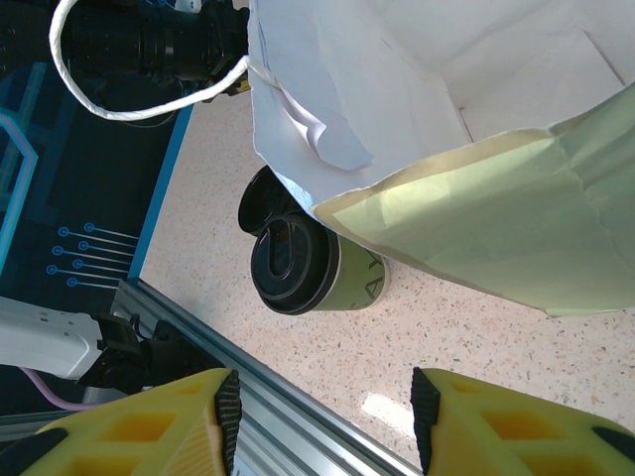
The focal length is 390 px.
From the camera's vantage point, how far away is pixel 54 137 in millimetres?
675

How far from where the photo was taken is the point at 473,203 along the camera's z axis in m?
0.088

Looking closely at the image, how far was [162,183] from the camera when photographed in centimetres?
78.3

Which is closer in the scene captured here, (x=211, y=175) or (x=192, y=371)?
(x=192, y=371)

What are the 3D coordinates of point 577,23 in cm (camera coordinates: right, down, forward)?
(21.4, -18.1, 31.7)

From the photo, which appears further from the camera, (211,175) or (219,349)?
(211,175)

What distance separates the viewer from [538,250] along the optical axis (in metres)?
0.123

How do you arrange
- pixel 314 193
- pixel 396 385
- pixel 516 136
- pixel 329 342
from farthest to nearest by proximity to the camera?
pixel 329 342 → pixel 396 385 → pixel 314 193 → pixel 516 136

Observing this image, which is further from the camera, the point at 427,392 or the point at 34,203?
the point at 34,203

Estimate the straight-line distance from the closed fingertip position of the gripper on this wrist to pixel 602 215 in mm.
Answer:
84

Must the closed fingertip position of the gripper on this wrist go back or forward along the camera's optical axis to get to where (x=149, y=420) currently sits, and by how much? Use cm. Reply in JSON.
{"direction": "back", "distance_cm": 2.2}

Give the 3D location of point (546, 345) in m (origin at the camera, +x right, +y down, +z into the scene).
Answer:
(0.167, 0.076, 0.282)

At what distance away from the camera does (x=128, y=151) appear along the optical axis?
765 mm

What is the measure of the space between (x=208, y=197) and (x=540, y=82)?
0.488 metres

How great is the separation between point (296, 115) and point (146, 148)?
0.754 m

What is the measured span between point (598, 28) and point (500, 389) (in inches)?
14.06

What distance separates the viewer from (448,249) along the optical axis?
0.384 ft

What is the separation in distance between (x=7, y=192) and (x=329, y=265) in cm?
64.4

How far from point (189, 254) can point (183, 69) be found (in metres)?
0.364

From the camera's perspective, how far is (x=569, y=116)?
0.306 metres

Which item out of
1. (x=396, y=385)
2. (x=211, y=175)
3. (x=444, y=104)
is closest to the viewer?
(x=444, y=104)

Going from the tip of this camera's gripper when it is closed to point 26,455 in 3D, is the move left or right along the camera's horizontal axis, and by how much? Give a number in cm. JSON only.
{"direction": "left", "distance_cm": 4.4}

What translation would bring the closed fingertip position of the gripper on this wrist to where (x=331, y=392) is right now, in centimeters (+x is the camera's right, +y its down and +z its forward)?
(1.2, 11.9, 30.4)

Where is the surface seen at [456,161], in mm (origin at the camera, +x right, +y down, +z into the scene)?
(27, -16, 76)

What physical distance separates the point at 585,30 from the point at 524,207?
1.054 feet

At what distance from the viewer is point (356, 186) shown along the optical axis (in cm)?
13.6

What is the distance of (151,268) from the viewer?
2.379 ft
